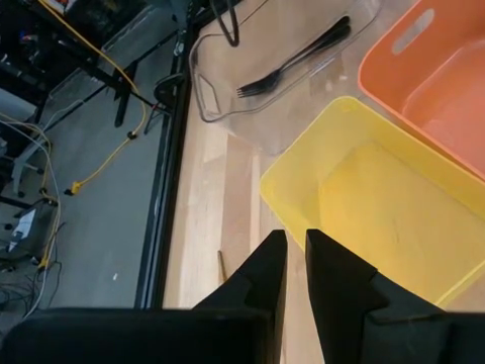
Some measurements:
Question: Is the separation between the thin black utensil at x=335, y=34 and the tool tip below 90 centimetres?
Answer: yes

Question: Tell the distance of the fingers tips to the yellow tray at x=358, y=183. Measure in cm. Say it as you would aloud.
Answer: twenty-five centimetres

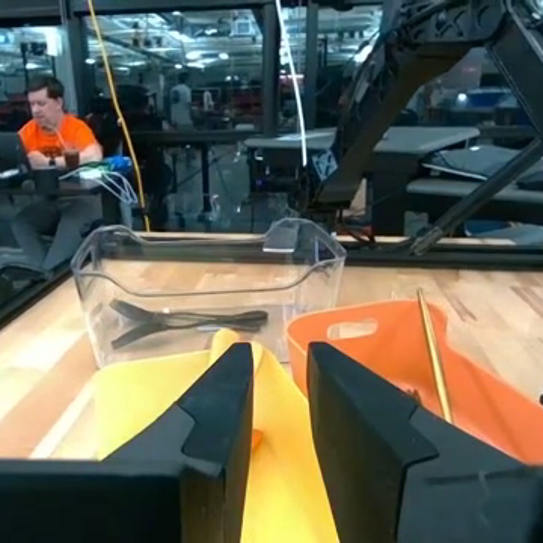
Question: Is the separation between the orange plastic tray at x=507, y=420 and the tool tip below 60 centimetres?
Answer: yes

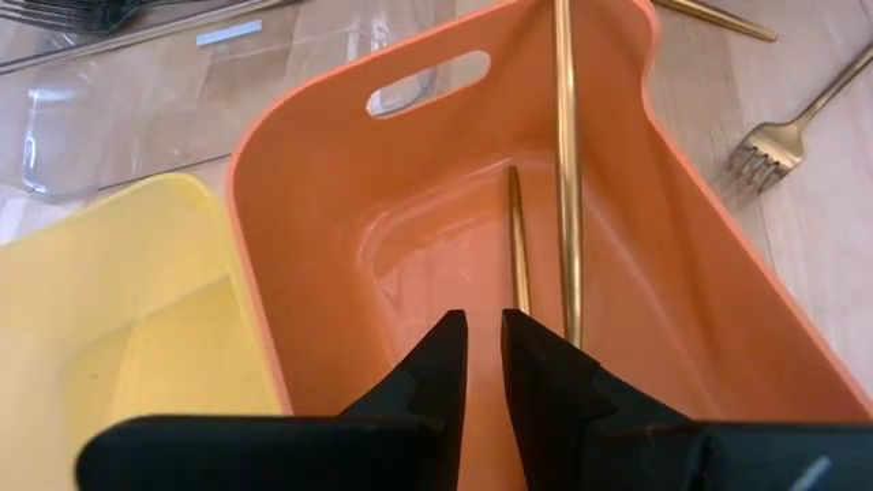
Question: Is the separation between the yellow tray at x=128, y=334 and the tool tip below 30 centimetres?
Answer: yes

